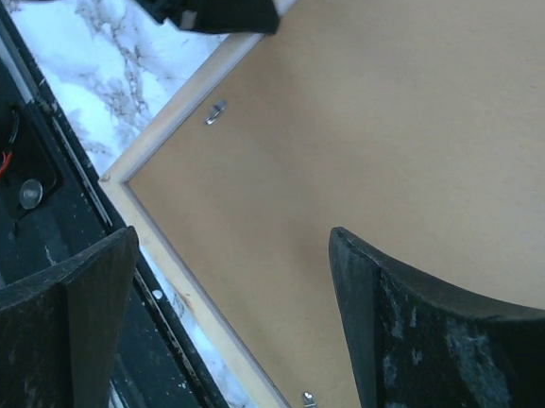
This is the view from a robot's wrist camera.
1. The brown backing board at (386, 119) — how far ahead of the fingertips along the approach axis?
About 4.2 inches
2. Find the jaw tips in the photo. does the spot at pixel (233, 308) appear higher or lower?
Lower
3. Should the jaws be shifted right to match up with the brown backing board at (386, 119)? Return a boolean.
True
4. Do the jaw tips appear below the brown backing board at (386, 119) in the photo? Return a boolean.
True
